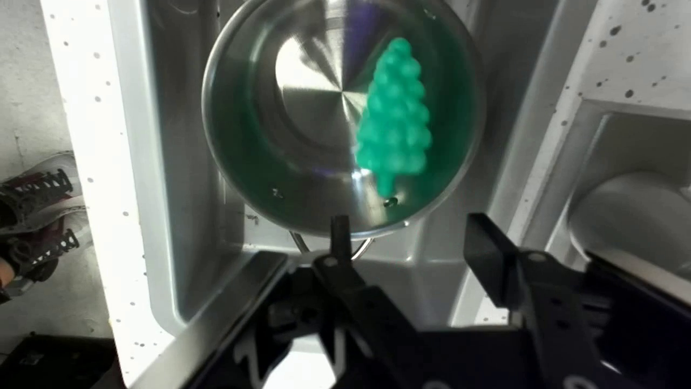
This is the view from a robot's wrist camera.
As seen in the photo, which lies farther from the camera: the silver pot at <318, 124> or the grey rounded form at <625, 216>? Tell me briefly.
=> The silver pot is further away.
Along the viewing direction, how far away is point <63, 283>? In centimetres, please. Roughly is fine. Tell me briefly.
=> 96 cm.
For the log: distance between the grey rounded form at <625, 216> and the silver pot at <318, 124>? In centimetres, please. Roughly is fine. Tell me briefly.
=> Close to 15 cm.
I want to know how far point <670, 25> is from the camera. In centimetres, please. Roughly is fine. Tell me briefly.
=> Close to 16 cm.
